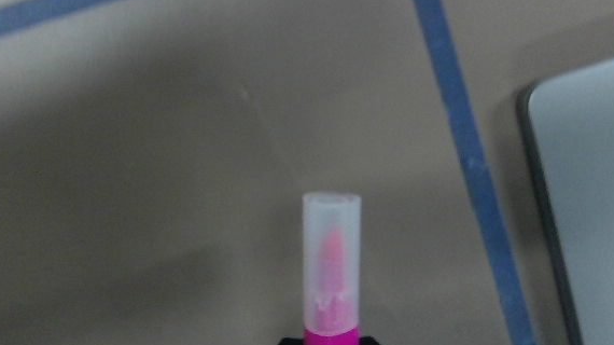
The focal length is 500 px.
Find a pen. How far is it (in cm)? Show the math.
Position in the image: (331, 212)
Opposite edges: (304, 315), (358, 315)
Size in pixels = 358 - 304 = 54 px
Actual size ~ 1.4 cm
Distance from the camera = focal length * actual size / size in pixels = 500 * 1.4 / 54 = 13.0 cm
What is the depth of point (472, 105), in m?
0.19
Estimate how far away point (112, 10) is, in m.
0.18
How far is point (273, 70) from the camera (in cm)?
18.5
